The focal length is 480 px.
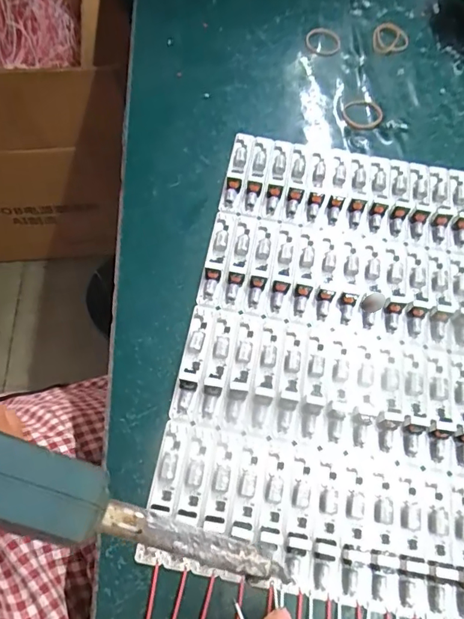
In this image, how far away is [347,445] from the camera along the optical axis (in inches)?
10.95

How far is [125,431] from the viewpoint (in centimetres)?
27.9

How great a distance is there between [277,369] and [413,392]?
0.268 feet

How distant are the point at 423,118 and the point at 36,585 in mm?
435

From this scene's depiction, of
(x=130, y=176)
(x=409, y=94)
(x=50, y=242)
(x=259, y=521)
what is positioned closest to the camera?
(x=259, y=521)

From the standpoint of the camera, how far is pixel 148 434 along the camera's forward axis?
0.28m

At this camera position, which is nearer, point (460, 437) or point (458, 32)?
point (460, 437)

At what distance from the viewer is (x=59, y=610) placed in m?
0.29

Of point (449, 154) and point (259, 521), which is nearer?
point (259, 521)

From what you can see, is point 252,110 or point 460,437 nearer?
point 460,437

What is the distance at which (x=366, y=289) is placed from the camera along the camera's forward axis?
318 mm

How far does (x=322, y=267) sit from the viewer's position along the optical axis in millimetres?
322

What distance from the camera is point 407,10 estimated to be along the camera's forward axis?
0.45m

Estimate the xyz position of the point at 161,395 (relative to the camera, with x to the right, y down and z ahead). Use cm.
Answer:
(-4.2, 5.1, 28.8)

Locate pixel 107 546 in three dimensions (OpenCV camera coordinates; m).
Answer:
(-0.066, 0.125, 0.254)

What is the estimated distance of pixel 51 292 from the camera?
1105mm

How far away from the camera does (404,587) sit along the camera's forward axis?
24.8 cm

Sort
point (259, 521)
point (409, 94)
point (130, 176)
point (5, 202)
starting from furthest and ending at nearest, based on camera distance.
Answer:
point (5, 202), point (409, 94), point (130, 176), point (259, 521)

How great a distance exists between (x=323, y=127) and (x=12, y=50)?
0.80m

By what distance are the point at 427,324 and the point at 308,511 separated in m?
0.14

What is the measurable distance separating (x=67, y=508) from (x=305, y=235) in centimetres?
23.3

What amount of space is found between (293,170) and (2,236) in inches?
34.08

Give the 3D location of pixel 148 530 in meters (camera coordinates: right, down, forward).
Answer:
(-0.032, 0.086, 0.186)
